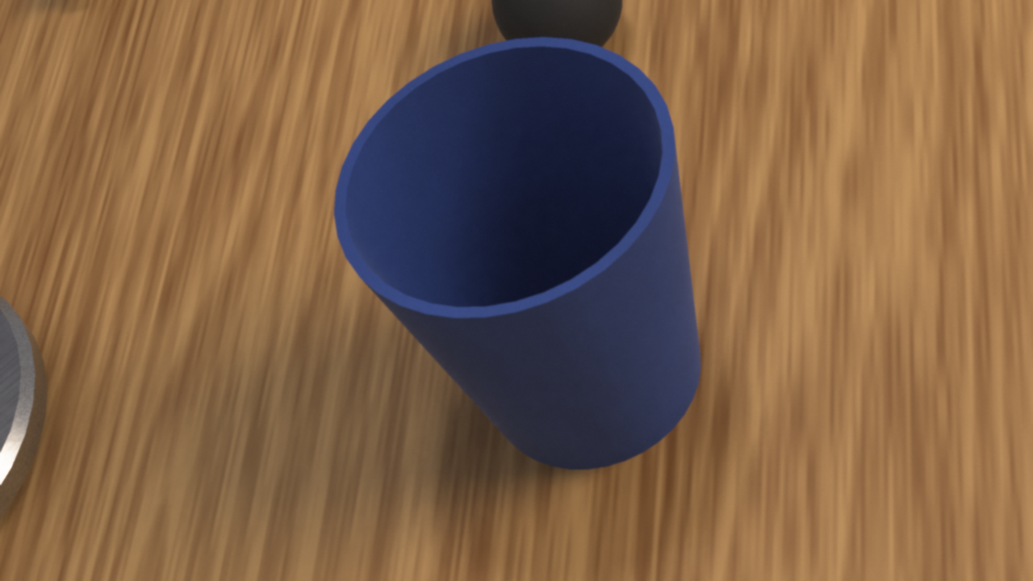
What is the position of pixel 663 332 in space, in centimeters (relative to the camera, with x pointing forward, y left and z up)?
(48.9, -3.6, -1.0)

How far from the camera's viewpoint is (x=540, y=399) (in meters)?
0.49

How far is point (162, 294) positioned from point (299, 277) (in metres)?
0.04

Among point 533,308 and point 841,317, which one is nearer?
point 533,308

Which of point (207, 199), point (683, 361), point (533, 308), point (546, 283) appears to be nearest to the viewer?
point (533, 308)

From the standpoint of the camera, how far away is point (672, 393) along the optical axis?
514mm

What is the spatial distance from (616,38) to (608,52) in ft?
0.43

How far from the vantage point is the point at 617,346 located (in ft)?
1.56

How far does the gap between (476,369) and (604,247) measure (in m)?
0.08

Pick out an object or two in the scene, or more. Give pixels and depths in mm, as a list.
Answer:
- cup (521, 220): 535 mm

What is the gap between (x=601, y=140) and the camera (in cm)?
51.0

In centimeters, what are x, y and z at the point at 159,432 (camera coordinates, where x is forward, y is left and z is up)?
(57.4, 10.3, -4.1)

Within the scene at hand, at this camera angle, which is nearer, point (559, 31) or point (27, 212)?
point (559, 31)

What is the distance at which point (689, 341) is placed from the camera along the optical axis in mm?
511

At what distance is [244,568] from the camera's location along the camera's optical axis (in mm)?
539

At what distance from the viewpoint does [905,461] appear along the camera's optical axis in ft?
1.65

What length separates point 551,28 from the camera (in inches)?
23.08

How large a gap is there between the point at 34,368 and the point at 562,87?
191 millimetres
